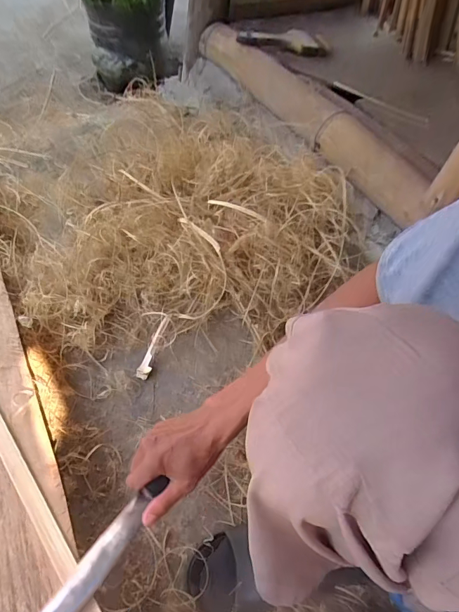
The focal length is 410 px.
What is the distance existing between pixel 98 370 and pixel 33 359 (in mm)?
111

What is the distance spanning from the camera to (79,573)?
0.374 m

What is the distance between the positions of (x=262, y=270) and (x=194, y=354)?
0.188 m

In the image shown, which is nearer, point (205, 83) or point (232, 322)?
point (232, 322)

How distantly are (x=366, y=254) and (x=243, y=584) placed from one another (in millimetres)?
610

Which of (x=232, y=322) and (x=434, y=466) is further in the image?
(x=232, y=322)

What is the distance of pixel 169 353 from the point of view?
72.6 cm

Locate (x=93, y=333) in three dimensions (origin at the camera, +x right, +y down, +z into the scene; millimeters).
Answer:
(-238, 52, 692)

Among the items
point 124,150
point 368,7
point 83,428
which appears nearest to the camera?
point 83,428

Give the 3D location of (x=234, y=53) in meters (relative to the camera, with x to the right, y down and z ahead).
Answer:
(-0.006, -0.558, 1.098)

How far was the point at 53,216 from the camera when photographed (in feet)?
2.911

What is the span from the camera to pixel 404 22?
1.225m

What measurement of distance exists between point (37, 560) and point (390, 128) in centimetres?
96.0

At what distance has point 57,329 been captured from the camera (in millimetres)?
684

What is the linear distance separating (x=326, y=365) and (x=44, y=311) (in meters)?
0.584

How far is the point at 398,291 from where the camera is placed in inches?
14.91

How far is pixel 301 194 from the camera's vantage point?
0.849 meters

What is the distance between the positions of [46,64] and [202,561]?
154.7cm

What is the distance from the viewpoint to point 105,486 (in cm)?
54.5

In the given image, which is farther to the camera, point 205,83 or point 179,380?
point 205,83

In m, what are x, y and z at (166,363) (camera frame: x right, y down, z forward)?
(-0.114, 0.106, 0.711)

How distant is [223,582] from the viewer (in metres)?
0.473

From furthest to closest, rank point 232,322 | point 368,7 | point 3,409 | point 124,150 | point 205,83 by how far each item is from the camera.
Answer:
point 368,7 → point 205,83 → point 124,150 → point 232,322 → point 3,409
